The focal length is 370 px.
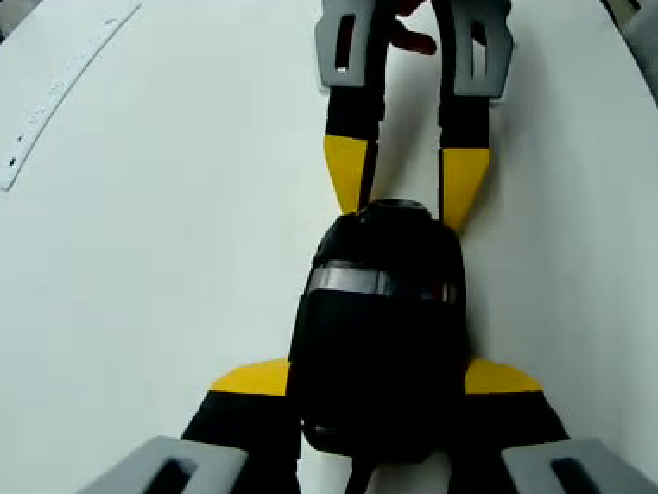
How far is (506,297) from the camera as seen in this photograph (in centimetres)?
16.2

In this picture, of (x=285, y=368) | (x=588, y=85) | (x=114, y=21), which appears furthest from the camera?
(x=114, y=21)

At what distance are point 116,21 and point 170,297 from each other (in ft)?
1.366

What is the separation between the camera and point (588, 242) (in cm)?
16.3

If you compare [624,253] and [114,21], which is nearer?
[624,253]

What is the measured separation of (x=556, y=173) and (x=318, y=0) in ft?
0.869

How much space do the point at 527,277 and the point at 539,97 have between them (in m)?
0.134

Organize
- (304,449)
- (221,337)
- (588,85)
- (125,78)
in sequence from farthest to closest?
(125,78), (588,85), (221,337), (304,449)

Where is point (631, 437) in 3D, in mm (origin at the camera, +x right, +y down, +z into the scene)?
(144, 108, 119)

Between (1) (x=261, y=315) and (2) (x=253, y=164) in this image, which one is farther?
(2) (x=253, y=164)

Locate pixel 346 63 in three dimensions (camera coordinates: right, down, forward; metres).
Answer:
(0.006, -0.084, 0.153)

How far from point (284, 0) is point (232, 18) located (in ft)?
0.179

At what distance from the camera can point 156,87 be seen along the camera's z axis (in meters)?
0.272

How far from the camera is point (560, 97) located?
0.663ft

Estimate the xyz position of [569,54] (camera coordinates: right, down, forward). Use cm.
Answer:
(19.2, -15.4, 21.8)

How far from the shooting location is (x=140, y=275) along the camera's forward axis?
20.1 centimetres

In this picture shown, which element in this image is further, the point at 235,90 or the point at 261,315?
the point at 235,90

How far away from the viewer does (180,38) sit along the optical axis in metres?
0.301

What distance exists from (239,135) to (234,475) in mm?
210

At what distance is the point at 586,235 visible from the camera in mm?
164

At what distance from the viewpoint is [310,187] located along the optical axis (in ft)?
0.673

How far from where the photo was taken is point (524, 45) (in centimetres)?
22.7

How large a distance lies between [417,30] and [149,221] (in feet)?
0.801
